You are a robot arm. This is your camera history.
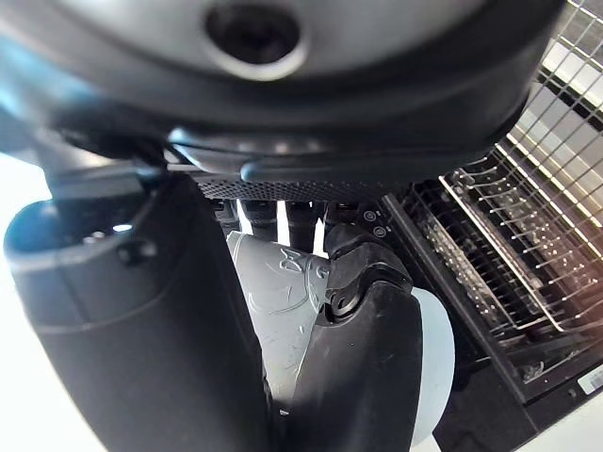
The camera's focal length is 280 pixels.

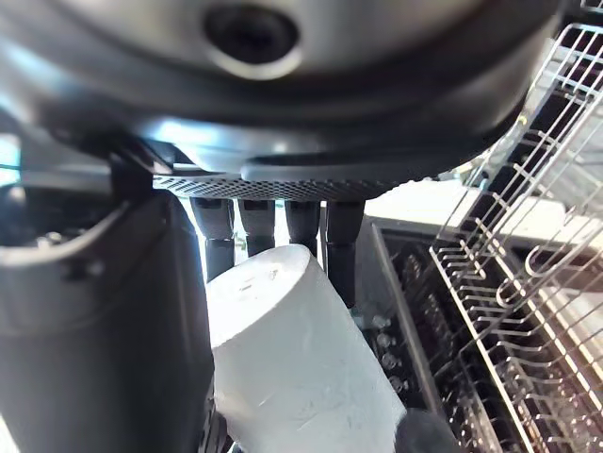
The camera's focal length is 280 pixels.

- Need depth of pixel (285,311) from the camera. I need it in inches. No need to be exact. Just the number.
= 3
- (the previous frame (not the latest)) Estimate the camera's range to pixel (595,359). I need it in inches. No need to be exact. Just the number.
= 10
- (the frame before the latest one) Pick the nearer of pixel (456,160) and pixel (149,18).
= pixel (149,18)
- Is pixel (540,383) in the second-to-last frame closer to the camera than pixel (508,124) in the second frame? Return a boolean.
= false
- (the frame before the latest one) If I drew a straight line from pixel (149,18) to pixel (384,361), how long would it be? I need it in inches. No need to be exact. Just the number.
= 3
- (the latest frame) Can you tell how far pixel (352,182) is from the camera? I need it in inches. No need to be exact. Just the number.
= 3
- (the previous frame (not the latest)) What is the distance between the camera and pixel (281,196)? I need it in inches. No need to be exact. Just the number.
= 3
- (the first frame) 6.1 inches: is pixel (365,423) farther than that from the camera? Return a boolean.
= false
